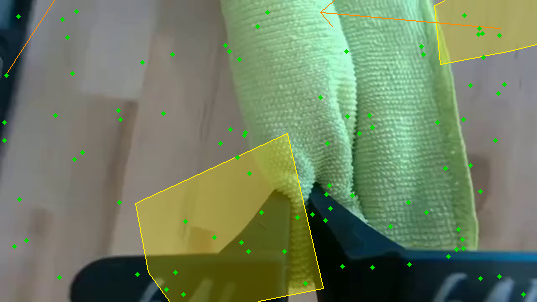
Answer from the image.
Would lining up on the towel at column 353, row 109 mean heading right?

yes

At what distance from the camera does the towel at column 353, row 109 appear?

It's 10 cm away.

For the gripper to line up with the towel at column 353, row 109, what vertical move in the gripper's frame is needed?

Around 4 cm up, I think.

